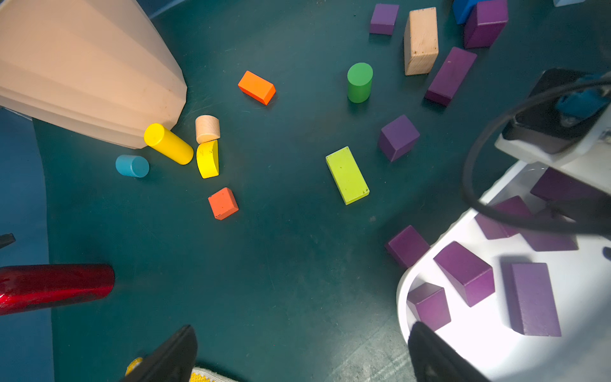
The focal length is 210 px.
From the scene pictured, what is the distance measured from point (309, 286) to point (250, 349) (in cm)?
9.9

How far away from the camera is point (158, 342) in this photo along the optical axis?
0.911 feet

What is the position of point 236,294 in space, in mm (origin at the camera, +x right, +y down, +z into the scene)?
(-81, 102, 268)

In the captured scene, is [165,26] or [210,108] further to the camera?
[165,26]

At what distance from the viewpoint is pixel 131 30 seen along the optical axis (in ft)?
0.753

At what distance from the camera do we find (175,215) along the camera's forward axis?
30.5 centimetres

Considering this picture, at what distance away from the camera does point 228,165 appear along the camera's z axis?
30.3 centimetres

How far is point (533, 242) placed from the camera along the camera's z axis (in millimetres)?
206

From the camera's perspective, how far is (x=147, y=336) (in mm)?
282

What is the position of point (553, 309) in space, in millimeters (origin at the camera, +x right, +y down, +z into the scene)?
(226, 85, 190)

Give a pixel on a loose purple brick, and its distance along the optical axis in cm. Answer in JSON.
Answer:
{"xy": [407, 247], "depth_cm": 21.3}

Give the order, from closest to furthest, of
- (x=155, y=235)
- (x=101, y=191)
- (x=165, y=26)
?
(x=155, y=235) → (x=101, y=191) → (x=165, y=26)

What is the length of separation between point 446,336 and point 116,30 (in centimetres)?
43.8

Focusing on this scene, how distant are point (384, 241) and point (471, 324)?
10.8 cm

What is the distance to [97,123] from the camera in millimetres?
255

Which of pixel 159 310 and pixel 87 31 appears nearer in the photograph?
pixel 87 31

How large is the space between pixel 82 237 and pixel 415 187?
484 millimetres

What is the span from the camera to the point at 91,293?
28.1 cm
